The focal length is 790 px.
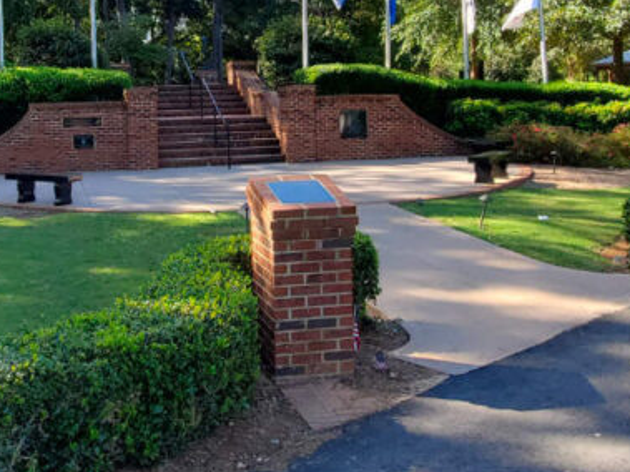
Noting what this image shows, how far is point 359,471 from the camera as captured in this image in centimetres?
404

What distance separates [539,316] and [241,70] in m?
18.3

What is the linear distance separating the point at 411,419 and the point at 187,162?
1305 cm

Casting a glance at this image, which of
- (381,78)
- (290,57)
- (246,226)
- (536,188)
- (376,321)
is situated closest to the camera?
(376,321)

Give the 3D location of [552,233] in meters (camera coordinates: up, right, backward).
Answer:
(0.06, 2.77, -9.31)

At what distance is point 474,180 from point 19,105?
9.59 metres

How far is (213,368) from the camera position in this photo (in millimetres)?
4252

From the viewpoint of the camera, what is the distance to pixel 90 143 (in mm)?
16457

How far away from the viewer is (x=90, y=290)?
6.77 meters

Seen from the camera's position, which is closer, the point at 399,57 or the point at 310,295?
the point at 310,295

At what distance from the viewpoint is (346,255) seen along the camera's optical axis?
4.96 metres

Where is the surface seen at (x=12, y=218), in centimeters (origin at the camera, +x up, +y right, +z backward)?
(26, -409, -1066)

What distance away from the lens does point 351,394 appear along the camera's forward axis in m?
4.92

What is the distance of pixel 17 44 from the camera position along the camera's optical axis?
24.6 metres

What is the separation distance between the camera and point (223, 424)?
447 centimetres

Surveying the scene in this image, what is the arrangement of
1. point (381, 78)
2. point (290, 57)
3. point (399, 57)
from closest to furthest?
point (381, 78) < point (290, 57) < point (399, 57)

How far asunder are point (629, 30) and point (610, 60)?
22.7ft

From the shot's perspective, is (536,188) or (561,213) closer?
(561,213)

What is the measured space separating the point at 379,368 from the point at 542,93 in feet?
49.1

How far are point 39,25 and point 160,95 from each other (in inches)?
194

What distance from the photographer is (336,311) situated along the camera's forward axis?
16.7 feet

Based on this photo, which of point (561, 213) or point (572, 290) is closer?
point (572, 290)

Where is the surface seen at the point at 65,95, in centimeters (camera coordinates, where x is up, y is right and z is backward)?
(304, -537, -1671)
